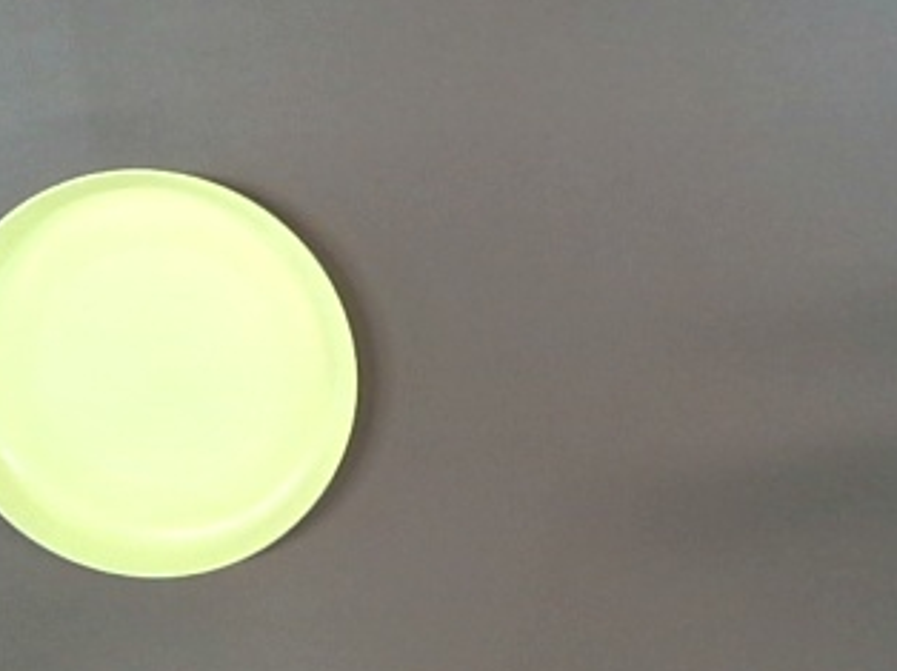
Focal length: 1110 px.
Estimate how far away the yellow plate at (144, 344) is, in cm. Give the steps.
Real size ≈ 18.5 cm
Opposite edges: (147, 172), (147, 575)
Size in pixels = 575 - 172 = 403 px
Distance = focal length × real size / size in pixels = 1110 × 18.5 / 403 = 51.0 cm
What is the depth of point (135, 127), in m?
0.488
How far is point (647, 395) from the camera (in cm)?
51.5
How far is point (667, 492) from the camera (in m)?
0.523
